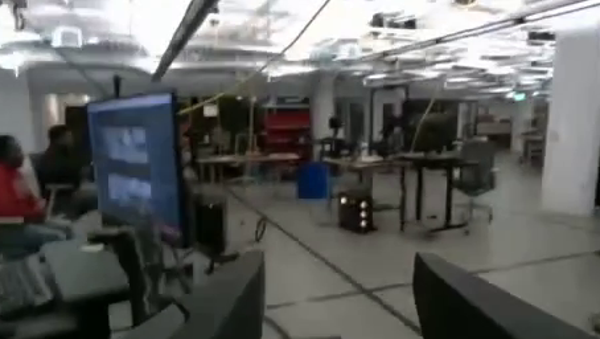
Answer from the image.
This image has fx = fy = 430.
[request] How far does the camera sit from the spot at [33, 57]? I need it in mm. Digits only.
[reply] 5268
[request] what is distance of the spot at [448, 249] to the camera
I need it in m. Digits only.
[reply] 4.815
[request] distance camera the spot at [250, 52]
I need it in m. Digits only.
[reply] 5.779
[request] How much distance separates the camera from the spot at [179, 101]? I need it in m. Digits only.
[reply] 1.105
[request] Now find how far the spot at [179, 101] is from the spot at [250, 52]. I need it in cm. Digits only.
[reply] 488.3
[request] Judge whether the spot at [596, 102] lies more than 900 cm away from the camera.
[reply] No.
